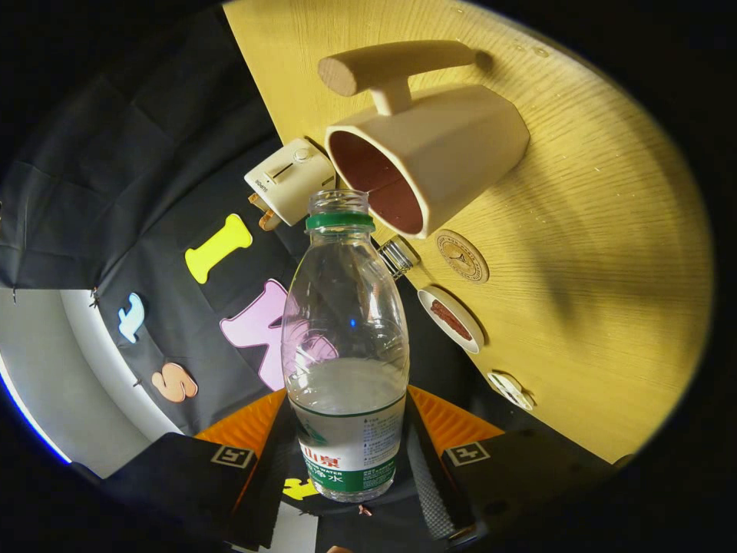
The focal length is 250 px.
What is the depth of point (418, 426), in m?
0.09
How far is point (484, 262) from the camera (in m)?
0.30
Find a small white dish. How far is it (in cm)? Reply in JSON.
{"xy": [428, 293], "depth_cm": 51.4}
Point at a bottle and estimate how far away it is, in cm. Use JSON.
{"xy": [343, 335], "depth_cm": 9.8}
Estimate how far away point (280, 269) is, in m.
0.78
